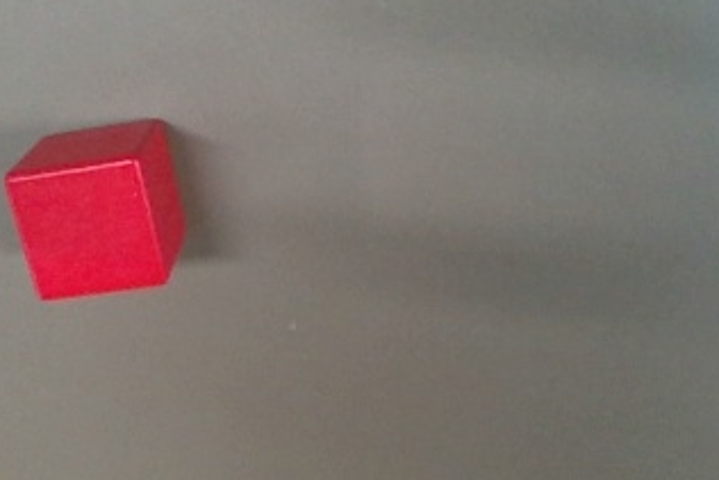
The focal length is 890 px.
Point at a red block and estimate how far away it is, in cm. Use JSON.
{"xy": [94, 192], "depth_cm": 30.6}
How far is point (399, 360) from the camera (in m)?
0.379
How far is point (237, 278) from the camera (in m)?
0.369
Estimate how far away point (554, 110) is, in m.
0.336
